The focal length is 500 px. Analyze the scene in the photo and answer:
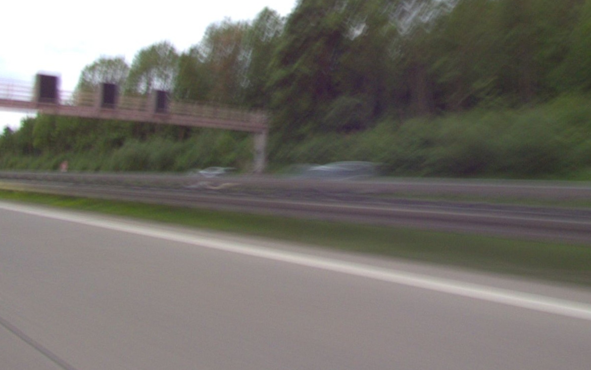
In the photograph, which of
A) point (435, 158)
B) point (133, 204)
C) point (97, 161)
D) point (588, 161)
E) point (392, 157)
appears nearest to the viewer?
point (133, 204)

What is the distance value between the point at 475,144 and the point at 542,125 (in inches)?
201

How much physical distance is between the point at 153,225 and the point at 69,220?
292 centimetres

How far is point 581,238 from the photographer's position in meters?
6.00

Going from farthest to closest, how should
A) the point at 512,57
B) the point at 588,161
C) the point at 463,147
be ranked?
the point at 512,57 → the point at 463,147 → the point at 588,161

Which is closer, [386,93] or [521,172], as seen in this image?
[521,172]

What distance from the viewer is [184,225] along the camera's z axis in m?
12.0

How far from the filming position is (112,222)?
1359cm

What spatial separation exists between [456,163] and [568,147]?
7683 millimetres

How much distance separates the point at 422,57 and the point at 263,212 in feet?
131

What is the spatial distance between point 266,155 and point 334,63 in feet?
43.2

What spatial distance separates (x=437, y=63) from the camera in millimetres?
55137

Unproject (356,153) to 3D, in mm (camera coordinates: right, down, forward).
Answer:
(5270, -2655, 42963)

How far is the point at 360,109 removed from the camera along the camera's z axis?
1941 inches

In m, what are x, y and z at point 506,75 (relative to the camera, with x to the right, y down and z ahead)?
(19.67, -9.85, 44.62)

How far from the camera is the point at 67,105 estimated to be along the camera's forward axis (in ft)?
126

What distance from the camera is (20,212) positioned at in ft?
56.0

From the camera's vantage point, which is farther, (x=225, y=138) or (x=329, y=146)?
(x=225, y=138)

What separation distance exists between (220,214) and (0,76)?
99.7ft

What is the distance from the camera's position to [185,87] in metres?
71.7

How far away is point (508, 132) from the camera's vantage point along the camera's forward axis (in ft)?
106

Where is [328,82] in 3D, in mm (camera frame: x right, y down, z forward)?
(3885, -11486, 57637)

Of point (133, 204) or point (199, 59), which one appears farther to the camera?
point (199, 59)
